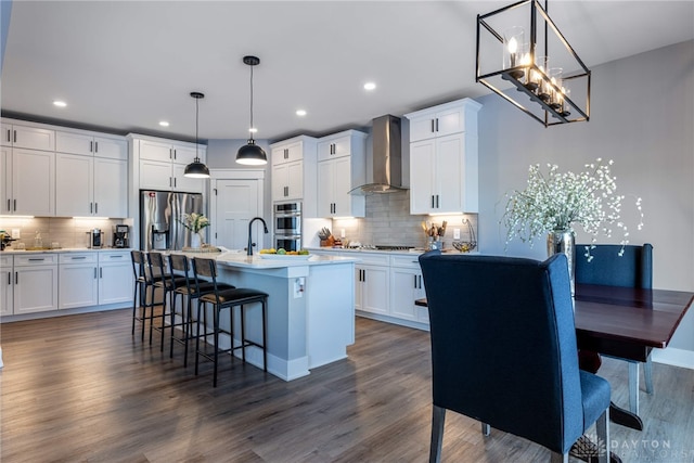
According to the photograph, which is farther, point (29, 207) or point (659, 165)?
point (29, 207)

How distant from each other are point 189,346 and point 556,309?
3.52m

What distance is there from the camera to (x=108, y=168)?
584cm

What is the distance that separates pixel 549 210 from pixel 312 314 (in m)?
1.98

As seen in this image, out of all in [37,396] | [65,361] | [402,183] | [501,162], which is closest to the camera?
[37,396]

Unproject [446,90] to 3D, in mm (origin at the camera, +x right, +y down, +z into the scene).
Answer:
(1119, -1590, 4395)

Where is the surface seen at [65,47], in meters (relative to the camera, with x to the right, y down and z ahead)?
(-2.39, -1.57, 3.31)

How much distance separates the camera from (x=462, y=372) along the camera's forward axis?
154 cm

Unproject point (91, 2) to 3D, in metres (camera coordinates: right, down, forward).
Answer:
(-1.77, -1.59, 2.70)

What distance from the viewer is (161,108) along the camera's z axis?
16.5 feet

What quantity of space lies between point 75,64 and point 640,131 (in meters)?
5.27

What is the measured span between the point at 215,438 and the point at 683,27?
14.7 feet

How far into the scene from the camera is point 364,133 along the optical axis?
5902 mm

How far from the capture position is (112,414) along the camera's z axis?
2.43 m

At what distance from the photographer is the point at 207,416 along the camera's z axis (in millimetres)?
2406

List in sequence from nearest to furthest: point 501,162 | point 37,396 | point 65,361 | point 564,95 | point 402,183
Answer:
point 564,95, point 37,396, point 65,361, point 501,162, point 402,183

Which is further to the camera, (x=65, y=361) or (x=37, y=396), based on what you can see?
(x=65, y=361)

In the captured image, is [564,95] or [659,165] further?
[659,165]

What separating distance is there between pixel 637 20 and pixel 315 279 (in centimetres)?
320

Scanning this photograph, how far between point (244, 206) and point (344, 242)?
6.25 ft

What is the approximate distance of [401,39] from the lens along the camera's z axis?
10.7 ft

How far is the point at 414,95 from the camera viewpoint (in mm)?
4566

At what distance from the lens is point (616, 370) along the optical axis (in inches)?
124
